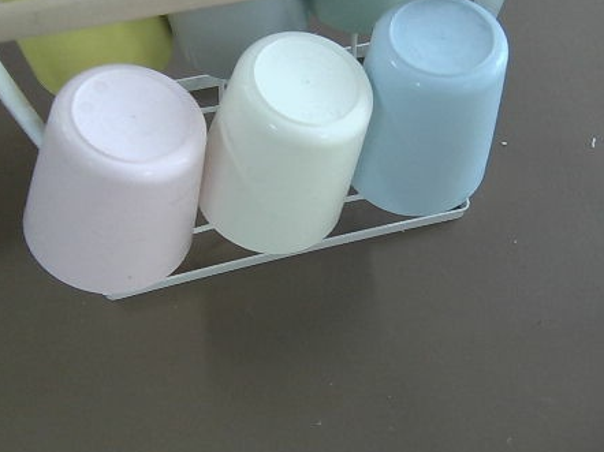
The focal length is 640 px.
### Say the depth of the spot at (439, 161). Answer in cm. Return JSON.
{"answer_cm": 27.7}

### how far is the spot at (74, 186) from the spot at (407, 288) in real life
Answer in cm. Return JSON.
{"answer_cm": 21.3}

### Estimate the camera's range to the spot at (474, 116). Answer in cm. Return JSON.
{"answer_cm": 26.1}

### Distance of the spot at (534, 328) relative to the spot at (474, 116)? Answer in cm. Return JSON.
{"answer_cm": 17.4}

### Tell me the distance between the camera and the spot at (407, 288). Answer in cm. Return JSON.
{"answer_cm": 38.4}

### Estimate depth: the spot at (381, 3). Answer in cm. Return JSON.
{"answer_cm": 32.1}

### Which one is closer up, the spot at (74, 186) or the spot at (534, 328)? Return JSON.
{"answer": "spot at (74, 186)"}

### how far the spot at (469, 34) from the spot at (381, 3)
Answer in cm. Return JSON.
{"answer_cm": 8.0}

